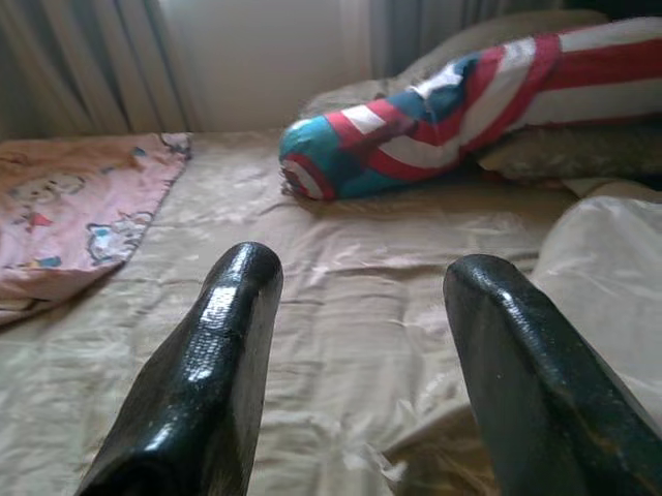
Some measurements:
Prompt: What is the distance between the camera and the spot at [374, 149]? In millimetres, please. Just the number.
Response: 913

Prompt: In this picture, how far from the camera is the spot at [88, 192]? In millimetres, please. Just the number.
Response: 1044

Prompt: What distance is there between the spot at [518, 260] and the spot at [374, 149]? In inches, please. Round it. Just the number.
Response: 15

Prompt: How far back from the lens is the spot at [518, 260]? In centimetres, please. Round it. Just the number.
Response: 75

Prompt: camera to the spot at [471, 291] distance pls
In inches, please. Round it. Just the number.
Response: 4

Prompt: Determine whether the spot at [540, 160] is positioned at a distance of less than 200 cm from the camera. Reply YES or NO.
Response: YES

